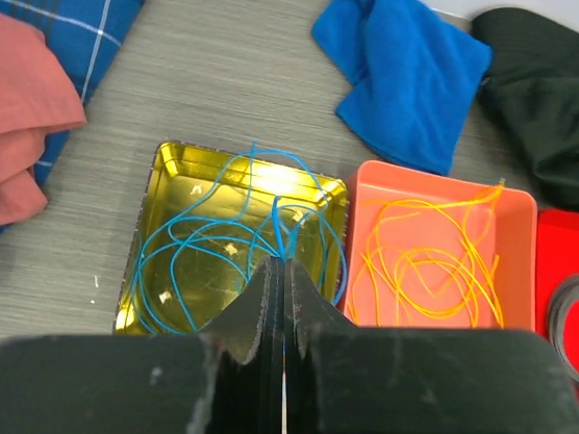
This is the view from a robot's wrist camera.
What is the depth value of pixel (447,66) in inches? Round it. Reply in plain English. Answer: About 17 inches from the camera.
How far does pixel (379,127) lie from the point of view of this shot in inches? Round it. Reply in plain English. Answer: Estimated at 16 inches.
Distance of pixel (485,298) from the lens in inches? Round it. Reply in plain English. Answer: Estimated at 17 inches.
How far into the scene is pixel (161,254), counting from the camera in inches? Round it. Reply in plain English. Answer: The camera is 14 inches from pixel (161,254).
Distance between pixel (447,66) and pixel (279,224) please
In inches, please. Round it. Reply in plain English. Answer: approx 9 inches
In this picture, how far from the camera is pixel (155,68) in inches? Round it. Reply in plain English. Answer: That's 16 inches.
